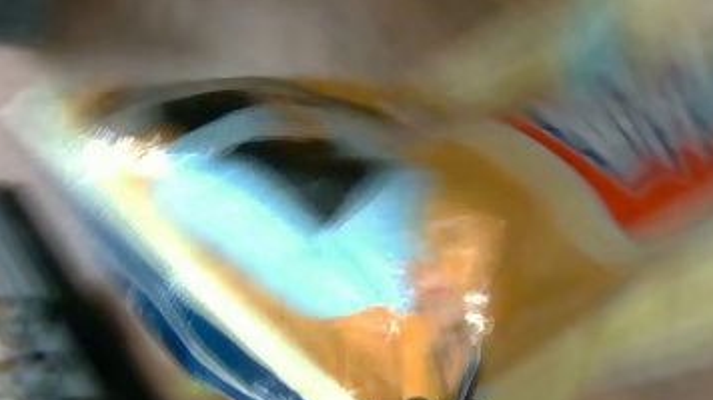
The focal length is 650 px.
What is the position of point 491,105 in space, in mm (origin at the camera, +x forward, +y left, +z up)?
(253, -54, 38)

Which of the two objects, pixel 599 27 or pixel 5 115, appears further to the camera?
pixel 5 115

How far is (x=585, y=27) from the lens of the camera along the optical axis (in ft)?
0.730

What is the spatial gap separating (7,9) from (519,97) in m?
0.328

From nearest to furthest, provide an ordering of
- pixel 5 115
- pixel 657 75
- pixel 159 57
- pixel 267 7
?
1. pixel 657 75
2. pixel 267 7
3. pixel 159 57
4. pixel 5 115

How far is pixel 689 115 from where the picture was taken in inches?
7.92

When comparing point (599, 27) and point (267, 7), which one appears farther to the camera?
point (267, 7)

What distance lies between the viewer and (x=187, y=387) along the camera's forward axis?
41.8 cm

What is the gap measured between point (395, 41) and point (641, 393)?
0.570 feet

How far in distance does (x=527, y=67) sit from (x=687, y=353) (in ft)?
0.394

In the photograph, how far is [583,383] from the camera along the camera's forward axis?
247 millimetres

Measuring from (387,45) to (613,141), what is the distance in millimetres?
109

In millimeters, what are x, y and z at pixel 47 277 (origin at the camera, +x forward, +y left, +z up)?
(473, 209, -52)

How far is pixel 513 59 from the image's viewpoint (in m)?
0.244

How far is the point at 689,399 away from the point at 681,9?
13.7 cm

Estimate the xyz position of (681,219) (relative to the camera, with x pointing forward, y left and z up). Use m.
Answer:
(0.207, -0.110, -0.006)

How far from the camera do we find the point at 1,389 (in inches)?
17.41

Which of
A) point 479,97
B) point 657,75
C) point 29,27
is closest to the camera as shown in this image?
point 657,75

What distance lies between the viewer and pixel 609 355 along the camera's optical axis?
23.7 centimetres

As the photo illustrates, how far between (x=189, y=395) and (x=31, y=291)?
14.1 centimetres

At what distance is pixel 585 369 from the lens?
0.245 m

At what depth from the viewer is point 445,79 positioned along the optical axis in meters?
0.266

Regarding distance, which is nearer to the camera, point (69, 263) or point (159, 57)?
point (159, 57)
